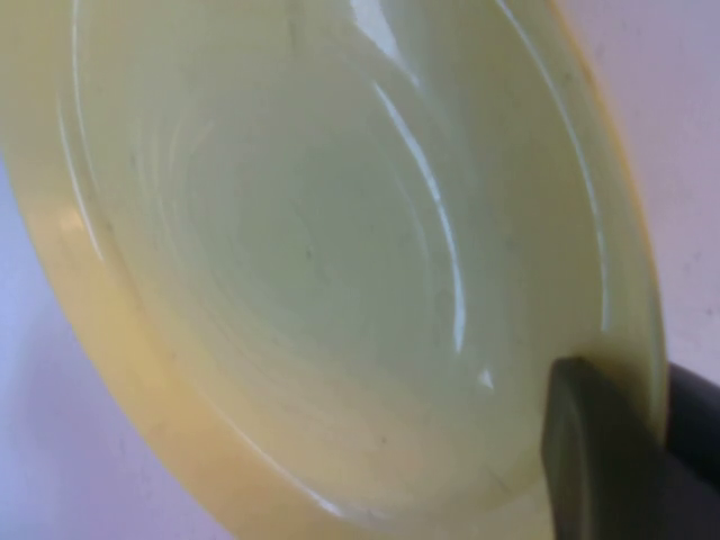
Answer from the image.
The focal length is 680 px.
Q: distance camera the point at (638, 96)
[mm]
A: Roughly 194mm.
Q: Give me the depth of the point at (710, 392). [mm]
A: Roughly 99mm.
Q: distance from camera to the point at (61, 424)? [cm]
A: Roughly 32.1cm.
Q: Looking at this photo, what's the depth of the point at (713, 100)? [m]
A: Roughly 0.185m.
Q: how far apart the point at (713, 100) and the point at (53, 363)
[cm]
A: Roughly 28.5cm.
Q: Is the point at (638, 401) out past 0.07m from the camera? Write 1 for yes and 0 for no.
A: 1
